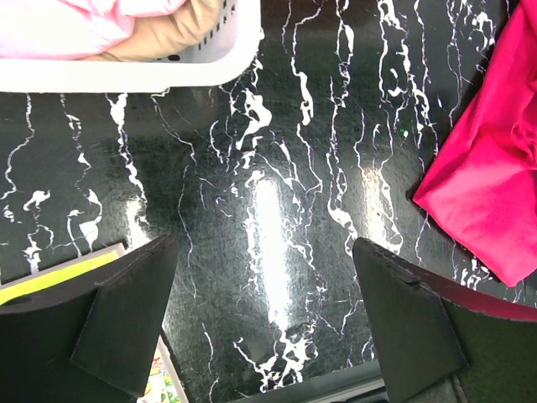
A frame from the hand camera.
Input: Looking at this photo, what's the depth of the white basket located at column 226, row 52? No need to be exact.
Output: Approximately 21cm
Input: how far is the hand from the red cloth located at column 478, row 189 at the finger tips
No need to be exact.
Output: Approximately 34cm
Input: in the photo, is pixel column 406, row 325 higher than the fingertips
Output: No
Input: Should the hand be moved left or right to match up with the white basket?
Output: Left
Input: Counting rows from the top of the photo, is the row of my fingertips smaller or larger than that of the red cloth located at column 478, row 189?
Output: Larger
